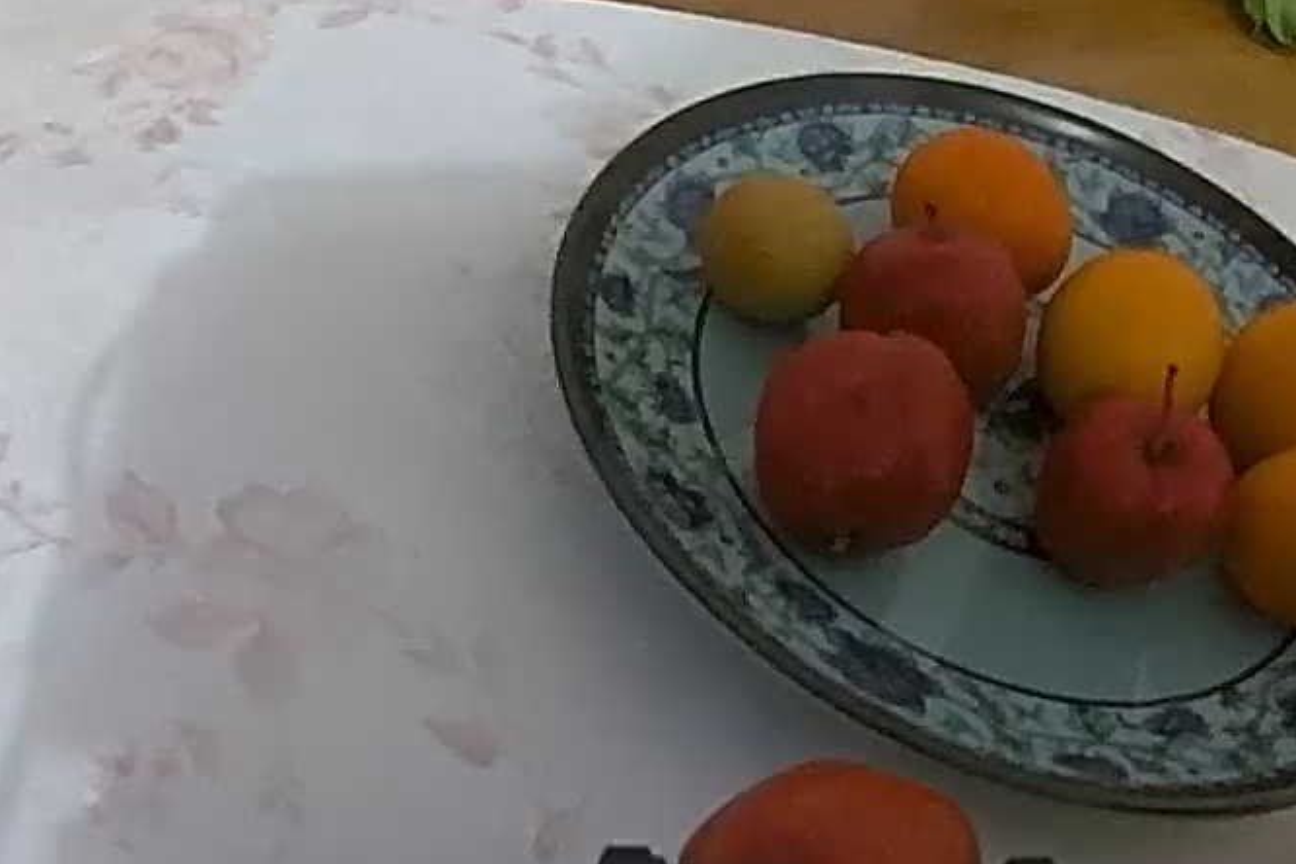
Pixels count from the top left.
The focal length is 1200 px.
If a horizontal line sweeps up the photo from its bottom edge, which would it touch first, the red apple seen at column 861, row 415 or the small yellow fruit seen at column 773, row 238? the red apple
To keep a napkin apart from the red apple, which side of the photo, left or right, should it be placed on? left
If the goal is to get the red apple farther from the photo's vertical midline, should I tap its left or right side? left
